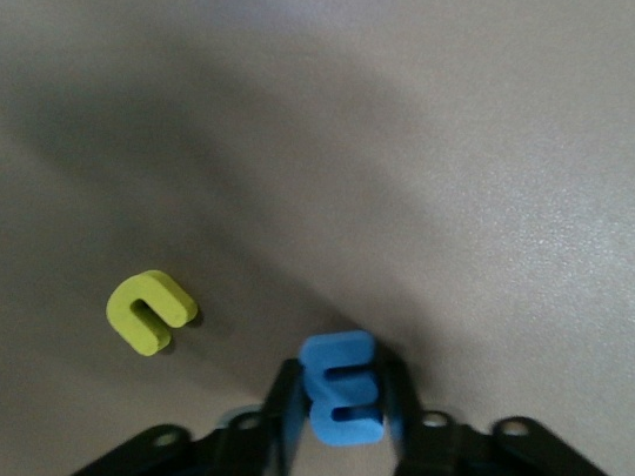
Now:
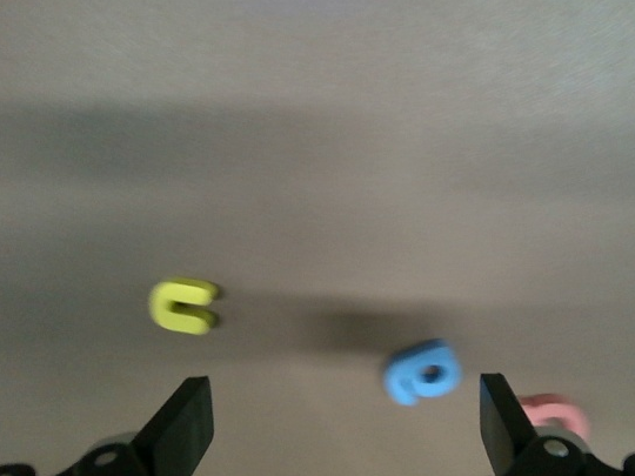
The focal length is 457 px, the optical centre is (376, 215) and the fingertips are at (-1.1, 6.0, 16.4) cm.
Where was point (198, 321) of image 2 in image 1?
[148, 332]
